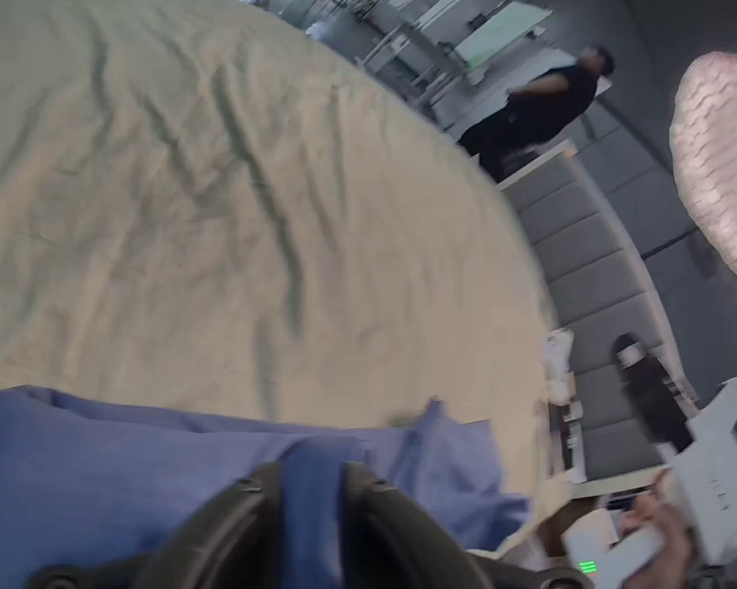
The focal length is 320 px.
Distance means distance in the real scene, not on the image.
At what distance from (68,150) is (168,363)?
0.633 ft

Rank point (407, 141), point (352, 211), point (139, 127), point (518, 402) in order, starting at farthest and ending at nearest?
1. point (407, 141)
2. point (518, 402)
3. point (352, 211)
4. point (139, 127)

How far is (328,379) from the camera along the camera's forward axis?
0.238 meters

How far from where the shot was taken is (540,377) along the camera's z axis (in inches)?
24.37

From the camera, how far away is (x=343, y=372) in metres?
0.252

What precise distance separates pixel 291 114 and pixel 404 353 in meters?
0.344

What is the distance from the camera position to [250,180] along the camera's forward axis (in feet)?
0.898

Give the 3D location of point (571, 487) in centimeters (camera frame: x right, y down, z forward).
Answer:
(50.3, 42.8, 56.6)

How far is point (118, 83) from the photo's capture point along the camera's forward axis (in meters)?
0.208

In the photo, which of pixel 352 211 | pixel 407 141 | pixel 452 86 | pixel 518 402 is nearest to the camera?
pixel 352 211

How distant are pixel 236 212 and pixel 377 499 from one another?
9.47 inches

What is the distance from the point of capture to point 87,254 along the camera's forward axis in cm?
14.5

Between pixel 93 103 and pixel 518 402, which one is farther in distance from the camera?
pixel 518 402

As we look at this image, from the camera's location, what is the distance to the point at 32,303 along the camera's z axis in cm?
11.0

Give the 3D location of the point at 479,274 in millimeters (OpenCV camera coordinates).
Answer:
(209, -40, 579)

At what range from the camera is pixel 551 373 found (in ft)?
2.223

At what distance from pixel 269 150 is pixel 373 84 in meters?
0.662

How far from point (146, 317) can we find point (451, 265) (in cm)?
43.6

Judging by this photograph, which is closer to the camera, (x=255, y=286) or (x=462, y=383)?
(x=255, y=286)

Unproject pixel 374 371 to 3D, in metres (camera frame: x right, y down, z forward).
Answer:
(0.006, 0.068, 0.279)

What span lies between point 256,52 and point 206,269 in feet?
1.560

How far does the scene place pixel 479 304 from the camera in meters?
0.514

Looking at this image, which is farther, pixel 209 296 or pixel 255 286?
pixel 255 286
